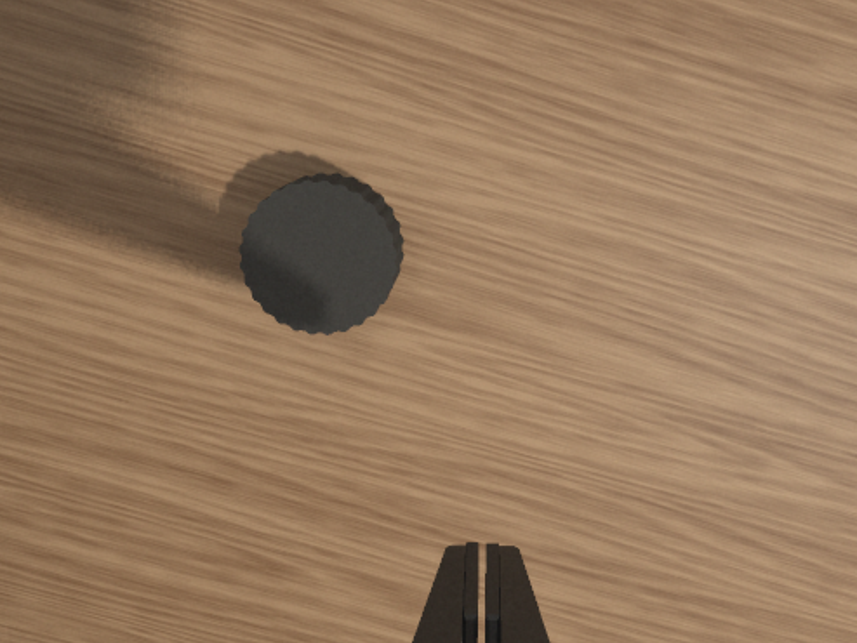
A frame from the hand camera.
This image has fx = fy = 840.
Q1. how do i move the hand so it points straight at the cap, left/right and up/down
I need it in mm. Reply in plain English.
A1. Needs 34 millimeters to the left and 32 millimeters up to point at the cap.

Q2. alignment move for point x=296, y=258, in mm? Answer in a sentence.
A2. Shift 39 millimeters to the left and 31 millimeters up.

Q3. State the lateral offset of point x=353, y=539 with respect to the gripper tips. I need it in mm. Tell me briefly.
A3. Maybe 32 millimeters to the left.

